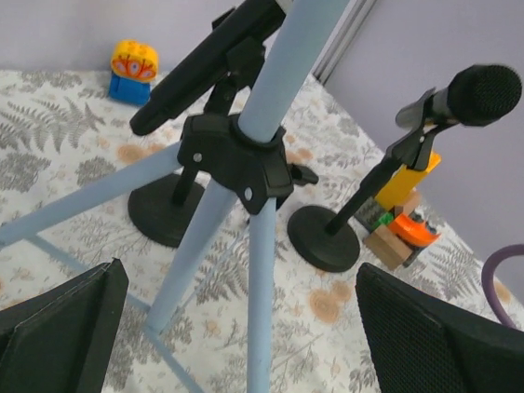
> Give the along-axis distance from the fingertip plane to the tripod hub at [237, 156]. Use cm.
6.3
